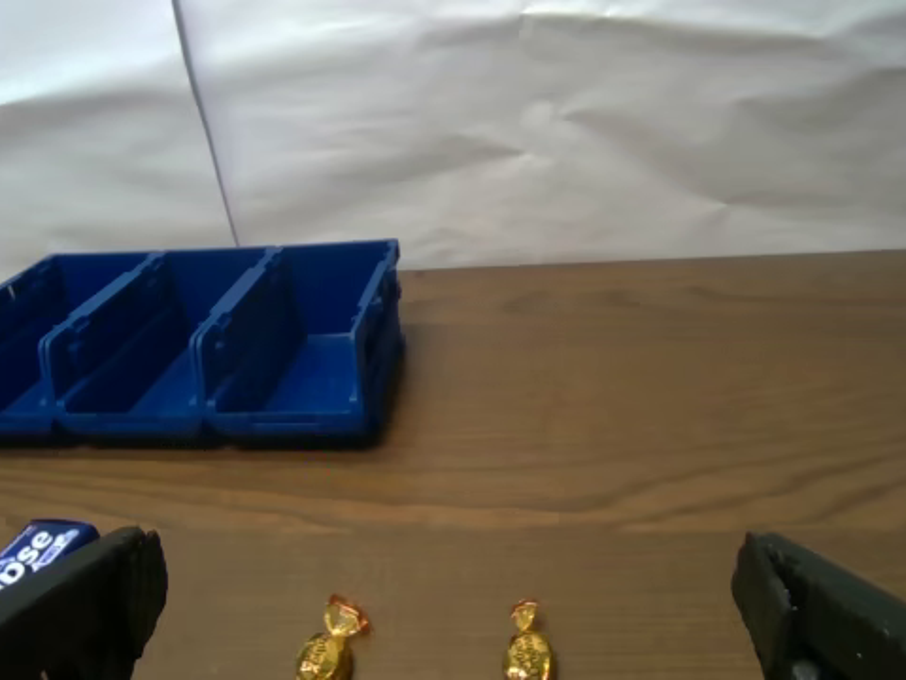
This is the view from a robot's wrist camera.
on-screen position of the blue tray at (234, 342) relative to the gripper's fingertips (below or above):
above
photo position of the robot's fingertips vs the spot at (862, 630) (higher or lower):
higher
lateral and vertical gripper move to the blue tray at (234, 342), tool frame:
14.6 cm left / 11.2 cm down
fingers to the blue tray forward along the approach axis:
27.3 cm
